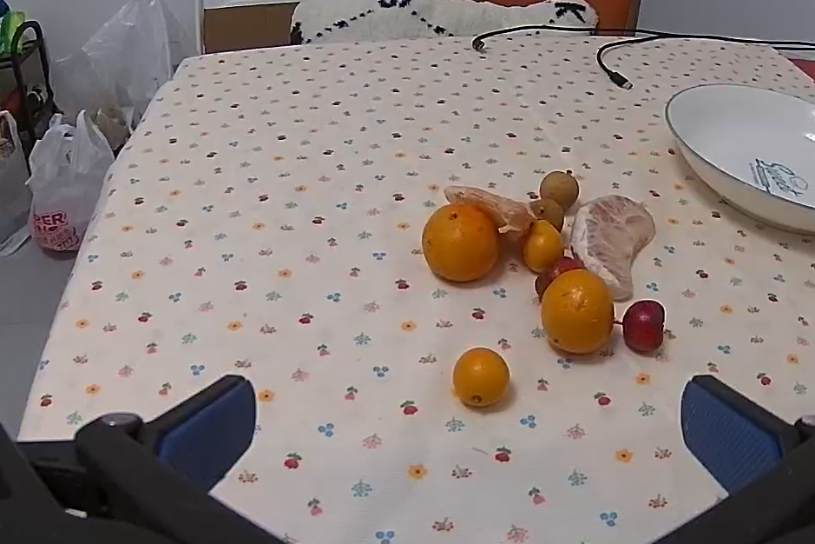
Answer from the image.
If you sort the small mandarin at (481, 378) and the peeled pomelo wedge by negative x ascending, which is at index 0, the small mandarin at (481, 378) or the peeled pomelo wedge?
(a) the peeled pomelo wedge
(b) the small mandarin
(a) the peeled pomelo wedge
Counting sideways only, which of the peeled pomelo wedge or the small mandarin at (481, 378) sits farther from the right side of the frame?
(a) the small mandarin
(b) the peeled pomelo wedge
(a) the small mandarin
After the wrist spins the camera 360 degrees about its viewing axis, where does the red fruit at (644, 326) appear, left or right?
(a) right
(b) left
(a) right
